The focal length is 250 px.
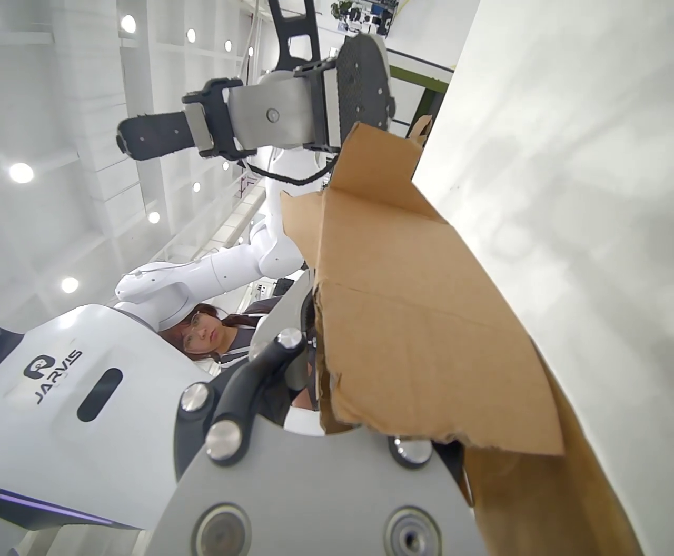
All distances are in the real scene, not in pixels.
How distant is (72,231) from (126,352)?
495.8cm

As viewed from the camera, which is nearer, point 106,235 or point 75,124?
point 75,124

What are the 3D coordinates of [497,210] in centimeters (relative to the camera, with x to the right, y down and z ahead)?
(21.2, -6.7, 29.3)

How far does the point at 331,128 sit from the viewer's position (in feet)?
0.476

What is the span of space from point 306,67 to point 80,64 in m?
5.035

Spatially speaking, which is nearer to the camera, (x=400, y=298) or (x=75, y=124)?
(x=400, y=298)

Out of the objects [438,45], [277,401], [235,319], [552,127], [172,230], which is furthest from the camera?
[172,230]

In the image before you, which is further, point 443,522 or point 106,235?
point 106,235

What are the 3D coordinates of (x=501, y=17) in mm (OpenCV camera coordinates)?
(264, -365, 325)

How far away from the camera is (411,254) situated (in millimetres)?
101

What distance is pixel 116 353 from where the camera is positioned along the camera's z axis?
339 mm

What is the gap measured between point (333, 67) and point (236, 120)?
2.90 inches

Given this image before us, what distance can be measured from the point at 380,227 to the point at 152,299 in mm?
530

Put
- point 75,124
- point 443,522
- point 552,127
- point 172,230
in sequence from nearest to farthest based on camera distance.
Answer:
point 443,522 < point 552,127 < point 75,124 < point 172,230

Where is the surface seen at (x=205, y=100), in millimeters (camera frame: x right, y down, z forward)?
(-71, -99, 148)

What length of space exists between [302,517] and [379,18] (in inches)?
223.87

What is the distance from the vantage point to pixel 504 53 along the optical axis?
31.3 centimetres

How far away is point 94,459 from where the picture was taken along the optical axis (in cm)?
26.9

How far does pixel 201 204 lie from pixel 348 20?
486.7 centimetres

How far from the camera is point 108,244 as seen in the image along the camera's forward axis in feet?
13.644

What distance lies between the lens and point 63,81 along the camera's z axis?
2943mm

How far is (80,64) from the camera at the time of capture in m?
3.016

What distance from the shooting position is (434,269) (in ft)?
0.317
